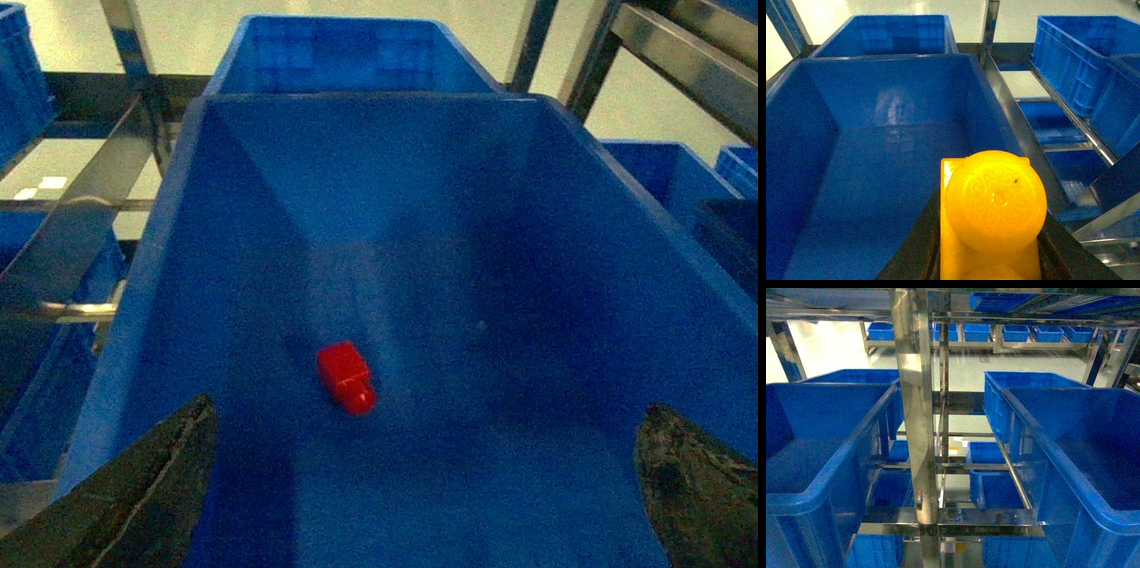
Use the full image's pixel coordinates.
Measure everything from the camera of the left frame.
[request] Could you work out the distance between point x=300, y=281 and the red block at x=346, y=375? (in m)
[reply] Estimated: 0.165 m.
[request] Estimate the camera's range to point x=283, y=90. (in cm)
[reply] Somewhere near 88.3 cm.
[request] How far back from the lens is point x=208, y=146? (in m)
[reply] The camera is 0.441 m from point x=208, y=146.
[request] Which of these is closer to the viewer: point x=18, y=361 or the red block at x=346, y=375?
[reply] Pretty sure it's the red block at x=346, y=375.
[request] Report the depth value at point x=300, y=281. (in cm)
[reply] I'd estimate 53.6 cm.
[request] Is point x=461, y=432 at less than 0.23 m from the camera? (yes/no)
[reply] no
